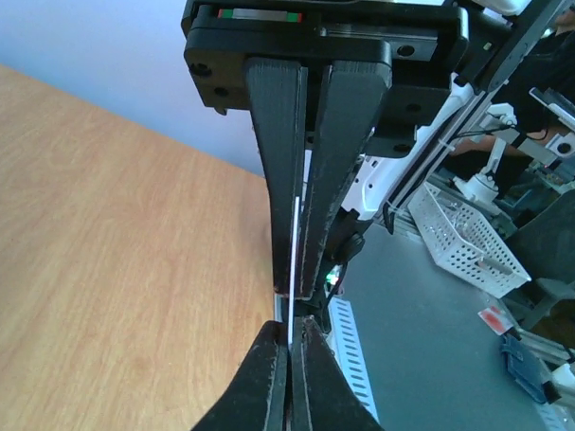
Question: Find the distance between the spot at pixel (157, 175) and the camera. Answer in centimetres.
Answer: 59.0 cm

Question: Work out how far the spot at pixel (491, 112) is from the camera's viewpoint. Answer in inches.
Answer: 28.2 in

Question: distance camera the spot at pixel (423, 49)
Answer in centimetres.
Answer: 12.9 cm

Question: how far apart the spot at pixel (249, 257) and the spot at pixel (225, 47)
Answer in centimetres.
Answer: 44.2 cm

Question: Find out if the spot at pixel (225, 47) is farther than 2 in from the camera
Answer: Yes

